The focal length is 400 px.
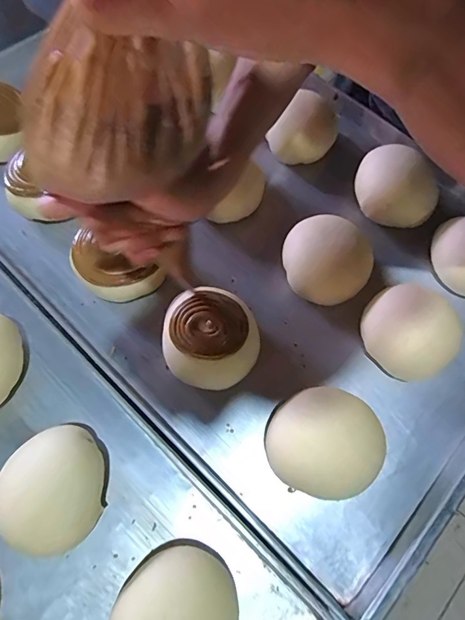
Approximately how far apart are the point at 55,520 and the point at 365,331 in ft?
1.014

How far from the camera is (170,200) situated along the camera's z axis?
0.756 ft

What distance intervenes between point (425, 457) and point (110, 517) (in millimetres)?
289

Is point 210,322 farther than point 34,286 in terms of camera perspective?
No

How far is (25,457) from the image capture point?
31.5 cm

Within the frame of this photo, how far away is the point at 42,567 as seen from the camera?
0.323 meters

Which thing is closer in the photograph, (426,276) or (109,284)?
(109,284)

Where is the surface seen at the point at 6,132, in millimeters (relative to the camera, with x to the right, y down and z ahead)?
(-254, -200, 445)

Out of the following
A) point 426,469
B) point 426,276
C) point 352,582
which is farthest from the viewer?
point 426,276

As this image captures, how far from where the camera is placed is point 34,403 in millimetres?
378

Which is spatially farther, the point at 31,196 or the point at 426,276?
the point at 426,276

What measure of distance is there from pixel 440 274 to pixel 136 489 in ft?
1.248

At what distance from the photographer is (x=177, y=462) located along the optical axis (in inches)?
14.14

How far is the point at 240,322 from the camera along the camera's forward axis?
14.22 inches

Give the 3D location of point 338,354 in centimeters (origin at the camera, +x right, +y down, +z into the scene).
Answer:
(10.9, 4.5, 40.7)

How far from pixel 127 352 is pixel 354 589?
28.6 centimetres

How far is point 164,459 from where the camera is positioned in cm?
36.0

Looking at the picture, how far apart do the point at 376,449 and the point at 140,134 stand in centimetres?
30.4

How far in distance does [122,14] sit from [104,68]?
1.07 inches

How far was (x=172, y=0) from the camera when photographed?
5.14 inches

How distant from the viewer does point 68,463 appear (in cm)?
31.5

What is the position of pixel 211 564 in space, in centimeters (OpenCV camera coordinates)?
(-1.7, 19.9, 30.9)

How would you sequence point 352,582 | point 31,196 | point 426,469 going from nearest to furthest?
point 352,582
point 426,469
point 31,196
